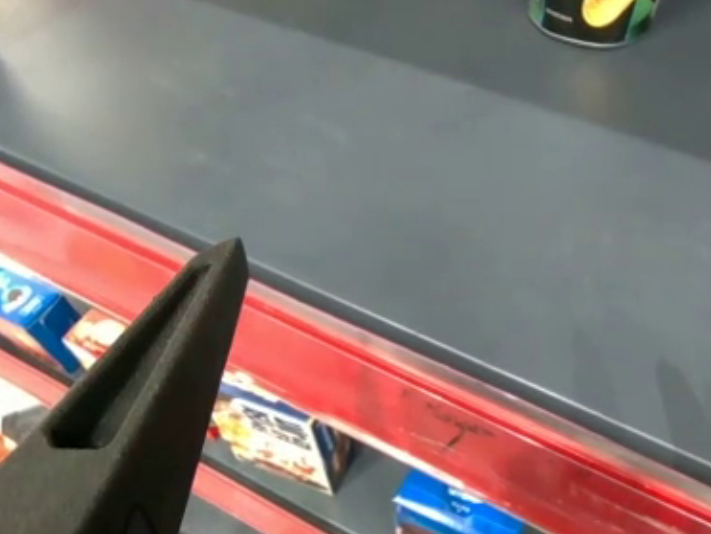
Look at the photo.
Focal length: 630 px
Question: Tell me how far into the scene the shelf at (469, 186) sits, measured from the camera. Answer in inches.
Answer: Roughly 11.0 inches from the viewpoint.

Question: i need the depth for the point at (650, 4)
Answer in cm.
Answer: About 33.0 centimeters.

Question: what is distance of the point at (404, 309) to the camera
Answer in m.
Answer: Close to 0.242 meters.

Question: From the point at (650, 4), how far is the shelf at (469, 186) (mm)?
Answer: Approximately 165 millimeters.

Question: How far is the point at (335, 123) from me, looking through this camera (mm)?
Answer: It's 314 millimeters away.

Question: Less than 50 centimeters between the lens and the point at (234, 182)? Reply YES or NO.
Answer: YES

